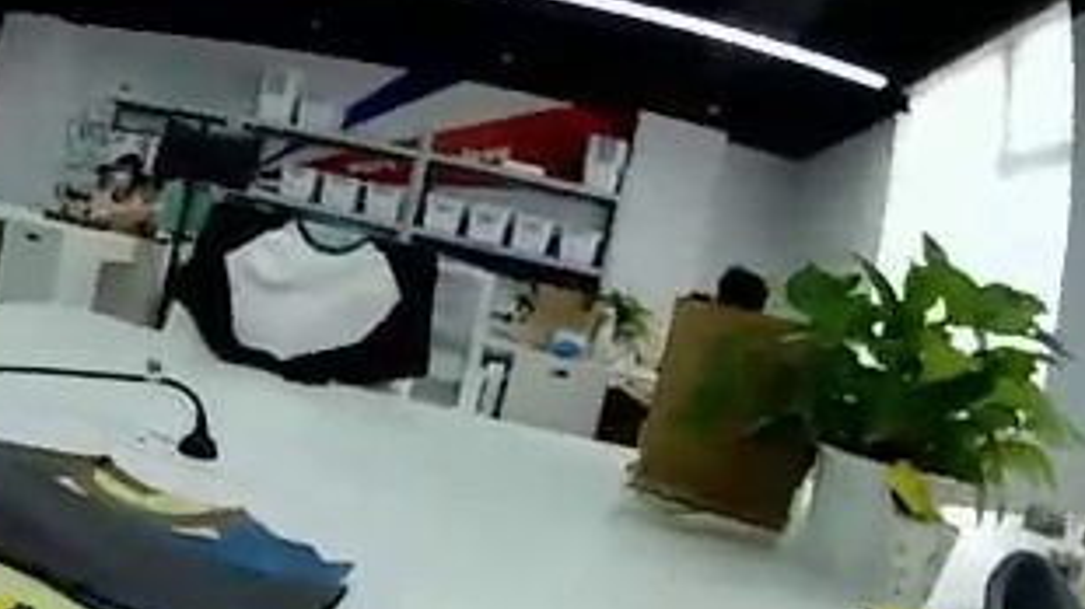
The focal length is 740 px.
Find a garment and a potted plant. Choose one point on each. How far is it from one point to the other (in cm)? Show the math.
Garment: at (285, 302), depth ≈ 127.0 cm
Potted plant: at (908, 383), depth ≈ 61.0 cm
Difference in the image plane ≈ 73.0 cm
Depth difference = 127.0 - 61.0 = 66.0 cm
Total distance = √(difference in the image plane² + depth difference²) = √(73.0² + 66.0²) = 98.4 cm
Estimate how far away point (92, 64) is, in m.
5.731
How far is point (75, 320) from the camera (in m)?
1.105
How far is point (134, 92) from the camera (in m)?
5.691
